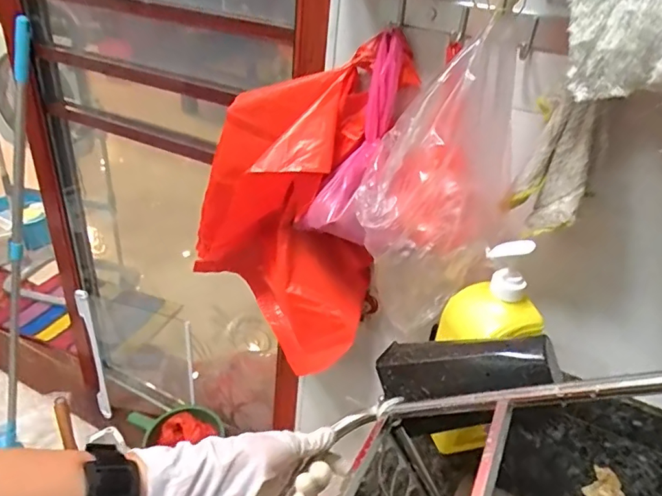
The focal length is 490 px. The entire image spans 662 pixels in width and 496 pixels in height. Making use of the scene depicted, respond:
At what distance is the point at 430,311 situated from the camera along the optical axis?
601 millimetres

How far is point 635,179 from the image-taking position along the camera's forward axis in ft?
1.875

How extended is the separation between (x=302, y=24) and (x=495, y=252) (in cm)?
50.5

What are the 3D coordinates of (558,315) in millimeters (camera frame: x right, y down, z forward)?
(302, 89, 651)

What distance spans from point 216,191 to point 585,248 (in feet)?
1.654

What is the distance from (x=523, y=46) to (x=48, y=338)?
1.842m

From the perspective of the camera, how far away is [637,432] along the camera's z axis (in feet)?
2.187

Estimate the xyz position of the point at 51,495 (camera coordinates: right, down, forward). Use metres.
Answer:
(-0.177, 0.157, 0.312)

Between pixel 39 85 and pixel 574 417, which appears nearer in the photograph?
pixel 574 417

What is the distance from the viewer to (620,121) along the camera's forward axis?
54.0cm

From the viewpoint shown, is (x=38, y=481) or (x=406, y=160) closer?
(x=38, y=481)

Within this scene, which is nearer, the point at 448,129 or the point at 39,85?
the point at 448,129

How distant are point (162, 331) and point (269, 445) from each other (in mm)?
1543

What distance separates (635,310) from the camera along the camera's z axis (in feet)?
2.012

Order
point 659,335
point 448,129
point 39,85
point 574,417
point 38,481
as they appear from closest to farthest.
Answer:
point 38,481
point 448,129
point 659,335
point 574,417
point 39,85

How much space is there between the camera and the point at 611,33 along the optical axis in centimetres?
36.9

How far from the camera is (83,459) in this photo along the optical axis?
0.343m

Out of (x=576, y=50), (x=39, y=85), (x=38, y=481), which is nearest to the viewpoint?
(x=38, y=481)

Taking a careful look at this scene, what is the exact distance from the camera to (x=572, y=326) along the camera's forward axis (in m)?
0.649

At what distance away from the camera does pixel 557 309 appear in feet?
2.131

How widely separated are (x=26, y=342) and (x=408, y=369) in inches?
68.97

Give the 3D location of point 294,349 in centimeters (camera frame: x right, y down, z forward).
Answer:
(-6.0, 16.6, 80.3)

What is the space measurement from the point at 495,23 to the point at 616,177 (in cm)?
26.6
